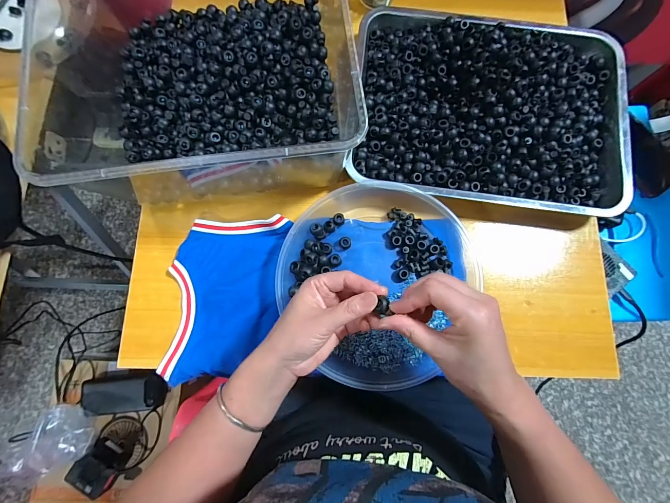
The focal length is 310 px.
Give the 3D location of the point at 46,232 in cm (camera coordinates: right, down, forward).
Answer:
(-86.6, -5.9, 95.2)

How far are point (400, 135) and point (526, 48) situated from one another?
210mm

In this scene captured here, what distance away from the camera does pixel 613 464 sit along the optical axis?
0.93 m

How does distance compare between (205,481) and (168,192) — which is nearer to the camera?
(205,481)

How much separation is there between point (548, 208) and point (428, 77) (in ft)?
0.78

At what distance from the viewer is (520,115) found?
39.2cm

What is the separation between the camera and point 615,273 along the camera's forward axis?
459 millimetres

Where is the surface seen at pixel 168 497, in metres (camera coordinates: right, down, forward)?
(-0.138, 0.205, 0.264)

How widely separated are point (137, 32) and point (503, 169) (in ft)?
1.77

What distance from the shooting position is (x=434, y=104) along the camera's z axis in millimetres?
429

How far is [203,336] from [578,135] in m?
0.55

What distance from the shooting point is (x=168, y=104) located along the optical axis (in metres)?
0.41

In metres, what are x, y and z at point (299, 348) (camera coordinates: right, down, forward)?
(-0.031, 0.083, 0.269)

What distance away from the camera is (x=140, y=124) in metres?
0.40

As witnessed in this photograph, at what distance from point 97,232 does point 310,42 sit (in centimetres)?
62.1

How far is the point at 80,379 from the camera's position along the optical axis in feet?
2.34

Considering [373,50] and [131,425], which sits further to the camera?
[131,425]

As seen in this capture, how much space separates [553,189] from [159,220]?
0.52 meters

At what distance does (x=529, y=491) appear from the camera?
10.45 inches

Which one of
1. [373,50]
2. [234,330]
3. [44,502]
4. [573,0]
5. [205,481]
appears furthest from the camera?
[44,502]

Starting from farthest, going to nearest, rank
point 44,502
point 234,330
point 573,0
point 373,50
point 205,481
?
point 44,502, point 573,0, point 373,50, point 234,330, point 205,481

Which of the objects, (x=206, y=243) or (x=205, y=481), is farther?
(x=206, y=243)

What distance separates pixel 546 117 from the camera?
397 mm
